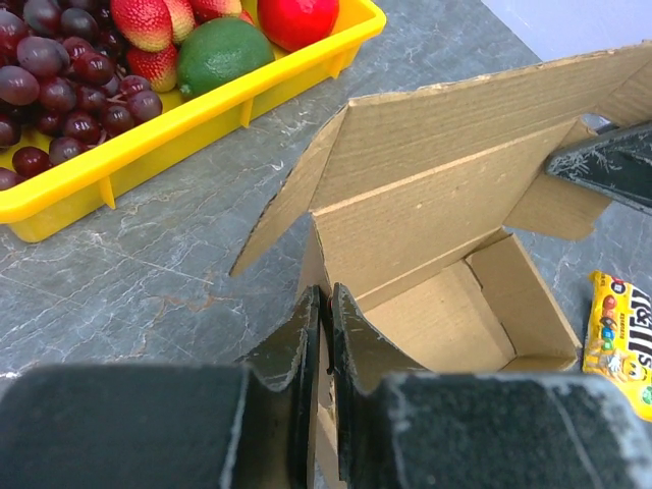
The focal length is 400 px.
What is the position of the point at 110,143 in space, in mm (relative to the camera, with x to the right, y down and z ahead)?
(-123, -57, 220)

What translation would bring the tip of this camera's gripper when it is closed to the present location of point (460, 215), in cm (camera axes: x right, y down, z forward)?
(7.3, -3.6, 7.0)

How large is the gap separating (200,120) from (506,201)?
0.658 ft

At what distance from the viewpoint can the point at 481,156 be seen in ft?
0.562

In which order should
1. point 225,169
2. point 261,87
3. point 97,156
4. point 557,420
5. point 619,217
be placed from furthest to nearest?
point 619,217
point 225,169
point 261,87
point 97,156
point 557,420

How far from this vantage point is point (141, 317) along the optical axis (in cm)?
24.2

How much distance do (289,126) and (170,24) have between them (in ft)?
0.397

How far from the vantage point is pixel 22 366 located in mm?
210

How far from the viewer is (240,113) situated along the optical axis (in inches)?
12.38

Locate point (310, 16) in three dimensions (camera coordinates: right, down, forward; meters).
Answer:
(-0.020, -0.209, 0.362)

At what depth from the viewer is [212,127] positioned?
0.296 meters

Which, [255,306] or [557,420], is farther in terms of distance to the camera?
[255,306]

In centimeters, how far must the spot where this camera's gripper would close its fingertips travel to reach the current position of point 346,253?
3.0

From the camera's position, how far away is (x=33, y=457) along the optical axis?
0.030 m

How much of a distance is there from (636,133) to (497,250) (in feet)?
0.391

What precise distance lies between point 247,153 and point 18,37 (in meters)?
0.155

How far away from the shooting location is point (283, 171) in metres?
0.333

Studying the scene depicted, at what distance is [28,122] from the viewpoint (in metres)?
0.254

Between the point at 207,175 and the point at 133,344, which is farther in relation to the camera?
the point at 207,175

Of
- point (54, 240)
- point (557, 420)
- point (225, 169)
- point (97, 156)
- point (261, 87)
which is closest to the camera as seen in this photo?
point (557, 420)

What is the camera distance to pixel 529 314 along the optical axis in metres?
0.293

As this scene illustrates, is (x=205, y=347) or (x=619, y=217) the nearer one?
(x=205, y=347)

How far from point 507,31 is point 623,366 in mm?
525

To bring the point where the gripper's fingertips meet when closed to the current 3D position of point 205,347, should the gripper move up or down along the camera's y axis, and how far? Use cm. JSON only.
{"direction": "down", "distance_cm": 4.4}

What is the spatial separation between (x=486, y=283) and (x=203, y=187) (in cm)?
23.2

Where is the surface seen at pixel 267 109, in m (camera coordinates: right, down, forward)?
(-0.057, -0.120, 0.351)

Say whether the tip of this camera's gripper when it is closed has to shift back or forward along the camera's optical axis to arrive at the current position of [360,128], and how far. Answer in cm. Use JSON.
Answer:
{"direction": "back", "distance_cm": 4.3}
